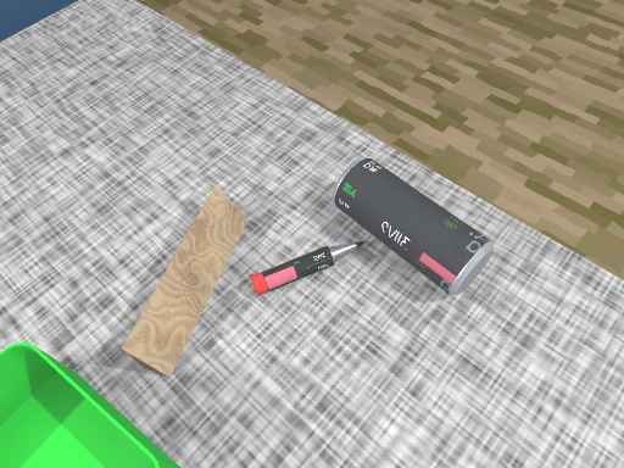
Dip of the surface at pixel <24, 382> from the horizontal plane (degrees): 90
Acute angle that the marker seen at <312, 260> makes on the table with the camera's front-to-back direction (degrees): 71
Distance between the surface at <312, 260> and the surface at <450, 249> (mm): 111
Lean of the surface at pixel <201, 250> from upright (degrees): 27
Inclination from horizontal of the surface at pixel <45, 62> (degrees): 0
